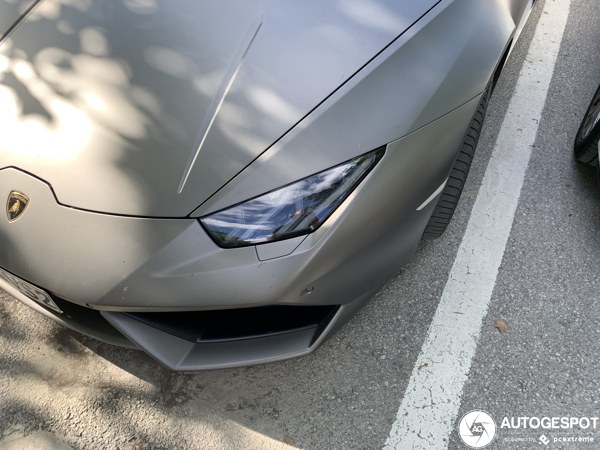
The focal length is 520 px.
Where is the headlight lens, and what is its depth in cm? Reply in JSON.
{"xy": [290, 206], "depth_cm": 135.3}
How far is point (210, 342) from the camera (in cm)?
143.2
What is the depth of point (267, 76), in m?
1.423
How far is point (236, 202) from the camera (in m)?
1.344
